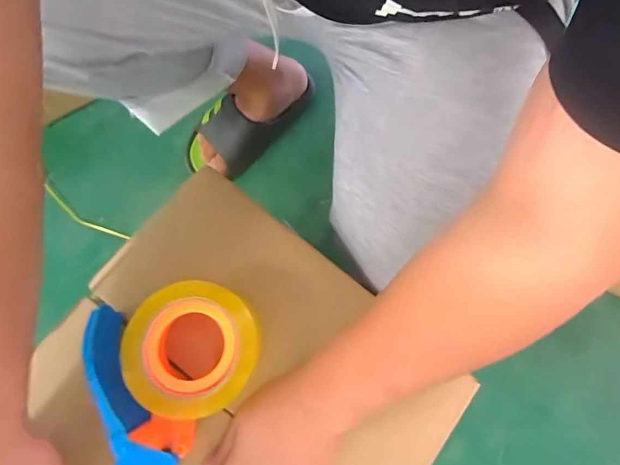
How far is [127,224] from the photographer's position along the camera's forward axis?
2.575 feet

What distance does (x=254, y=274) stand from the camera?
42.5 cm

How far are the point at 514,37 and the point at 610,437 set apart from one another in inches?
24.83

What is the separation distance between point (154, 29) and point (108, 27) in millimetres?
45

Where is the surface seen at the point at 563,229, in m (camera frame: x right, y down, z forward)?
(0.131, -0.002, 0.205)

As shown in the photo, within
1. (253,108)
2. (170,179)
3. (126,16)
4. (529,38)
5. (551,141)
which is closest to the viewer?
(551,141)

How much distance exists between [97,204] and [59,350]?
0.412m

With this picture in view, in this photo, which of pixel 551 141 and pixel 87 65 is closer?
pixel 551 141

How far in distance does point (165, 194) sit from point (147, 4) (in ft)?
1.528

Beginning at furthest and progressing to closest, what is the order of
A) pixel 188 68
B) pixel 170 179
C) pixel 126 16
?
pixel 170 179 → pixel 188 68 → pixel 126 16

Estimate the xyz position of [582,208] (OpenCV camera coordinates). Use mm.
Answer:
(136, -12, 197)

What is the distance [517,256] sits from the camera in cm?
22.1

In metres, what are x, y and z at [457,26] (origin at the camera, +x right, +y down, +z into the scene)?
(0.136, -0.189, 0.363)

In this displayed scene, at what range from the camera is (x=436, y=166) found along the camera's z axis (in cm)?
37.6

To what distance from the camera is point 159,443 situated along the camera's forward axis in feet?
1.253

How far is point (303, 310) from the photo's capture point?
0.416m

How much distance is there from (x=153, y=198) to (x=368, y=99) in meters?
0.540

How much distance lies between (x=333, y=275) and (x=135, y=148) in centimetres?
54.9

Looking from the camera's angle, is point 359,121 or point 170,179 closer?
point 359,121

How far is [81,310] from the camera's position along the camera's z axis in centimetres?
42.2

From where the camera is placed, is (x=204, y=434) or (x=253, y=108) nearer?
(x=204, y=434)

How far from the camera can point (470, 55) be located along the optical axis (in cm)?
36.4

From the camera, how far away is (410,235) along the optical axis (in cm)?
38.2
